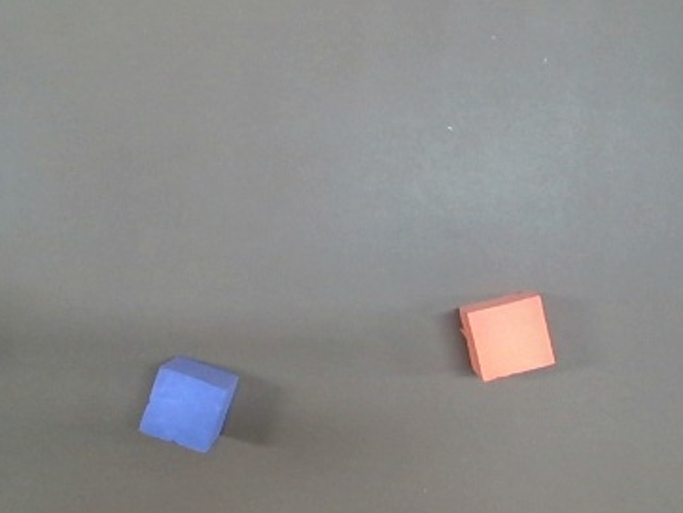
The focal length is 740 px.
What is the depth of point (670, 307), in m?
0.658
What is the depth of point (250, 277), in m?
0.659
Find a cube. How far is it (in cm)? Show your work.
Pixel: (193, 390)
Endpoints: (151, 390), (227, 416)
Size in pixels = √((227 − 151)² + (416 − 390)²) = 80 px
True size ≈ 6.6 cm
Distance = focal length × true size / size in pixels = 740 × 6.6 / 80 = 61.0 cm
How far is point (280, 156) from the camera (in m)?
0.649
